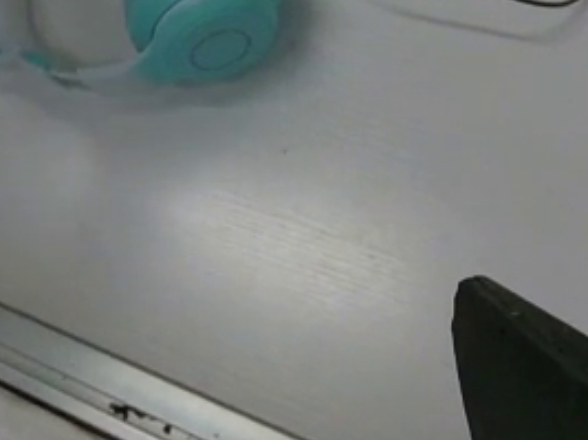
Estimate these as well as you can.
pixel (113, 150) camera depth = 49.8 cm
point-to-point distance pixel (349, 324)–pixel (113, 150) = 17.1 cm
point-to-point distance pixel (430, 29)–pixel (401, 309) = 15.1 cm
spatial distance pixel (419, 146) to pixel (355, 161) = 3.4 cm
